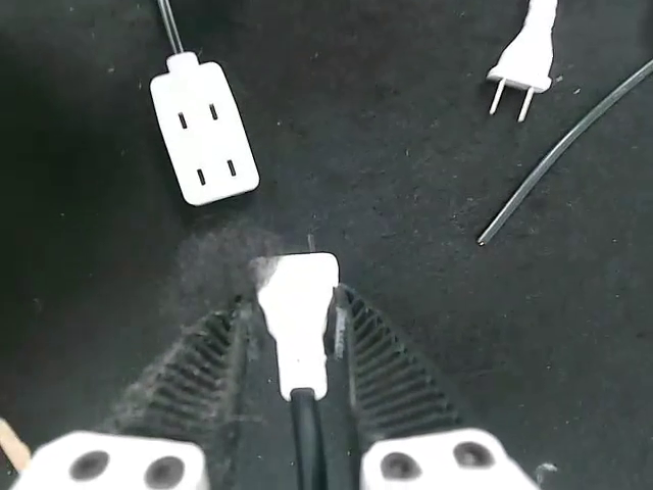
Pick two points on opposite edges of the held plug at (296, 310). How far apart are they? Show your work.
Actual span ≈ 3.4 cm
Endpoints: (296, 254), (296, 387)
Apparent span = 387 − 254 = 133 px
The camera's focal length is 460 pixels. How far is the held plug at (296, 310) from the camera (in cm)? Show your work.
Depth = focal length × actual span / apparent span = 460 × 3.4 / 133 = 11.8 cm
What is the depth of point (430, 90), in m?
0.200
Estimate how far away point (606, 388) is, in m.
0.235
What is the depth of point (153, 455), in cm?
7.3
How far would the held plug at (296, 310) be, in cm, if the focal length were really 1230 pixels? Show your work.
Depth = focal length × actual span / apparent span = 1230 × 3.4 / 133 = 31.4 cm
